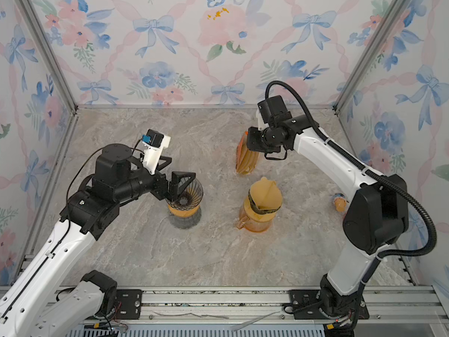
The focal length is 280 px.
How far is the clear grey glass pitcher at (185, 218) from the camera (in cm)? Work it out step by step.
Edges: (170, 221), (200, 216)
True size: about 9.6 cm
Apparent size = sqrt((200 - 170)^2 + (221 - 216)^2) = 30 px
Distance = focal length * true size / apparent size = 280 * 9.6 / 30 = 89.6 cm
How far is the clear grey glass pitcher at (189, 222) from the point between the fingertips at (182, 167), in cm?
25.1
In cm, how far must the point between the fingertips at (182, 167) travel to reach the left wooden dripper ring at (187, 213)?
18.9
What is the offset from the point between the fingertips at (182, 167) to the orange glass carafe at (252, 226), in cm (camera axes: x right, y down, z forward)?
22.1, 21.2, 19.7
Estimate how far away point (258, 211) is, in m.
0.832
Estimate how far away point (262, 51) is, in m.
1.082
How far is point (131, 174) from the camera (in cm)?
59.4
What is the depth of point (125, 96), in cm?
124.7
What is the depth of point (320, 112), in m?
1.237
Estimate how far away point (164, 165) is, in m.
0.720
